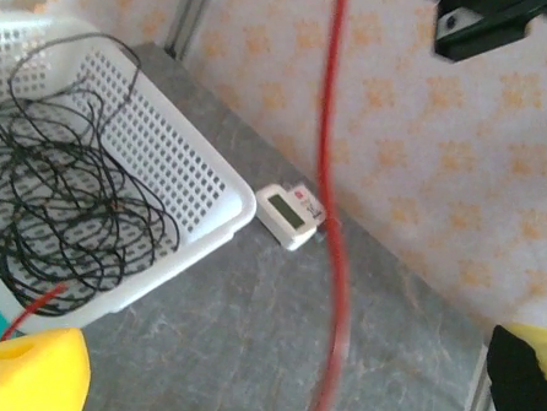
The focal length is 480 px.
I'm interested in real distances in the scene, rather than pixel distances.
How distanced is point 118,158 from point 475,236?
51.1cm

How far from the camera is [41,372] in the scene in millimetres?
82

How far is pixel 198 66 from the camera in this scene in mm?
859

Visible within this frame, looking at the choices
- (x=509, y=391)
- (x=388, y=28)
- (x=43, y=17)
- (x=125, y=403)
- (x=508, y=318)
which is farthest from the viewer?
(x=508, y=318)

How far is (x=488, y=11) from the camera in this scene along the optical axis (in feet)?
0.452

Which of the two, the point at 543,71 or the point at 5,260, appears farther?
the point at 543,71

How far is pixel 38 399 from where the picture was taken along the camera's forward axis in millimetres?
81

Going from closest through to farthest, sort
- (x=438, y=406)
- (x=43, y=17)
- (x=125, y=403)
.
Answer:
(x=125, y=403) < (x=43, y=17) < (x=438, y=406)

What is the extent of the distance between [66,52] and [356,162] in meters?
0.444

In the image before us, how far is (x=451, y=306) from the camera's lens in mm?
718

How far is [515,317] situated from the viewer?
2.384 feet

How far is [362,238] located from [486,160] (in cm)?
20.6

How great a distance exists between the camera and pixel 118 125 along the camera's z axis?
575 millimetres

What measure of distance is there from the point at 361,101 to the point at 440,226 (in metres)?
0.225

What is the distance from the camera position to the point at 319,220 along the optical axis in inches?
26.56

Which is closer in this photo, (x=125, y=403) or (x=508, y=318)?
(x=125, y=403)

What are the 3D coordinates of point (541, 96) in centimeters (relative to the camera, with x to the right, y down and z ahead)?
(33.5, -13.6, 58.6)

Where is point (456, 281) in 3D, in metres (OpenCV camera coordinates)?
(0.286, 0.118, 0.755)

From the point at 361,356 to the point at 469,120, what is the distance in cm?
34.1

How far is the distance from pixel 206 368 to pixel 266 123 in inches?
18.16

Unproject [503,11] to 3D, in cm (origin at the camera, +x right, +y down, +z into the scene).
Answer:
(6.7, -5.7, 13.5)

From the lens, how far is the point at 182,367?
477 mm

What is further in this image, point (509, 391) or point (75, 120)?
point (75, 120)
